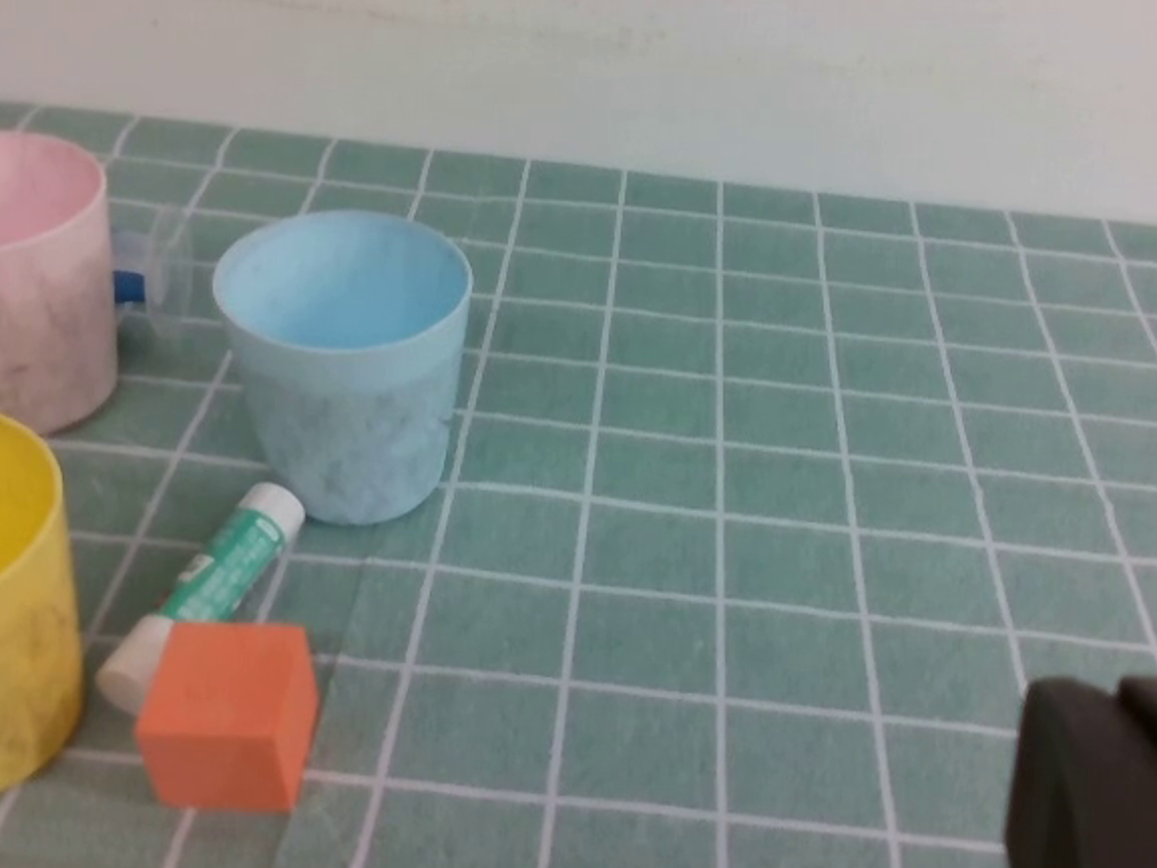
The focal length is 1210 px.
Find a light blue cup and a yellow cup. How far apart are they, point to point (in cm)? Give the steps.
Light blue cup: at (342, 304), depth: about 42.5 cm
Yellow cup: at (31, 603), depth: about 29.7 cm
Gap in the image plane: about 9.8 cm
Depth gap = 42.5 - 29.7 = 12.8 cm
Distance = sqrt(gap in the image plane^2 + depth gap^2) = sqrt(9.8^2 + 12.8^2) = 16.1 cm
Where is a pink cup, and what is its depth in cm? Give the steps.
Position in the image: (49, 262)
Edge pixels: (50, 137), (50, 430)
Span in pixels = 430 - 137 = 293 px
Actual span: about 10.4 cm
Distance = focal length * actual span / span in pixels = 1210 * 10.4 / 293 = 42.9 cm
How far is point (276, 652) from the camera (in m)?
0.33
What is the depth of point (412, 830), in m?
0.34
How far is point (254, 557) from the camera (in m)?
0.38
